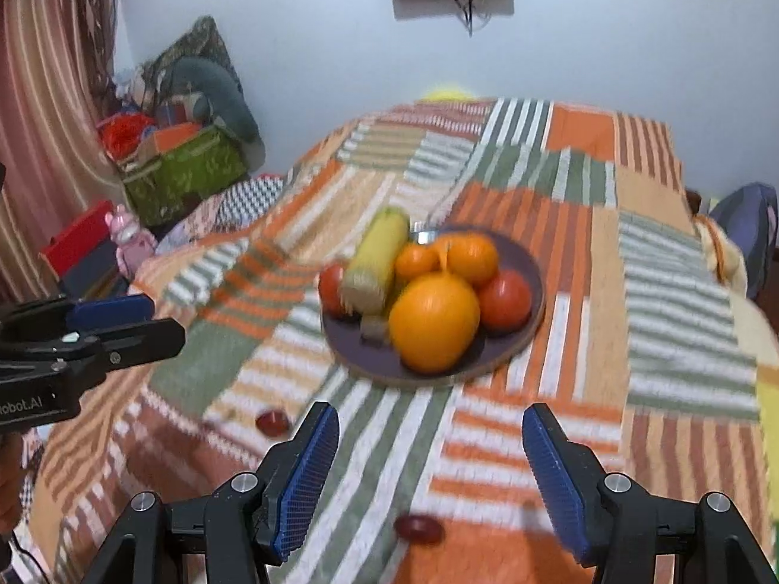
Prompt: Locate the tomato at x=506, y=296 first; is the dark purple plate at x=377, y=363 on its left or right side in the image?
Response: Left

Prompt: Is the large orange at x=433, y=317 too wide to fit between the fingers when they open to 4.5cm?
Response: Yes

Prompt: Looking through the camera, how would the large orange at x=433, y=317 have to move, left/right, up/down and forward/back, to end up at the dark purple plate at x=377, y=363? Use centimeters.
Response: Left by 4.2cm, down by 3.4cm, forward by 4.4cm

